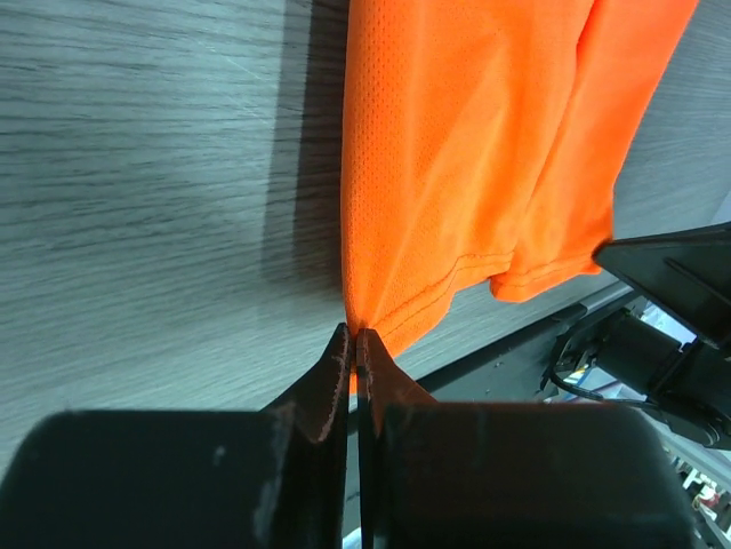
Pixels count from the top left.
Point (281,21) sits 11.1 cm from the camera.
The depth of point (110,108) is 9.8 cm.
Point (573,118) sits 20.4 cm from the camera.
